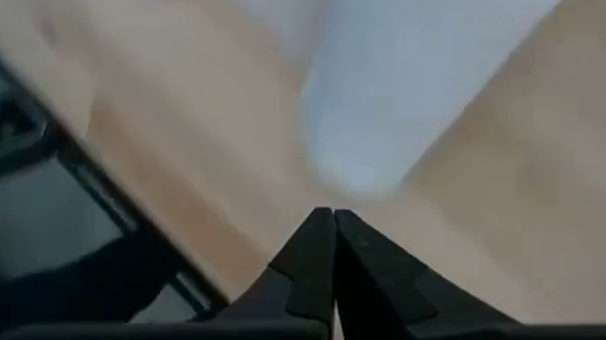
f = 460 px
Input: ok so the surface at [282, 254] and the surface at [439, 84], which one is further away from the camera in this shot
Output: the surface at [439, 84]
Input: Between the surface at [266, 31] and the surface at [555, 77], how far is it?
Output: 103mm
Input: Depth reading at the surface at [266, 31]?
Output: 180mm
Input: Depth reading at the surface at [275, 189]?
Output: 212mm
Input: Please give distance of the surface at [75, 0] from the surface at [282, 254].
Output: 227mm
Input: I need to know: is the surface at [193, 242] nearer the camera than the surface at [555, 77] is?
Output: nope
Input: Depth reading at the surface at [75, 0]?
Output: 241mm
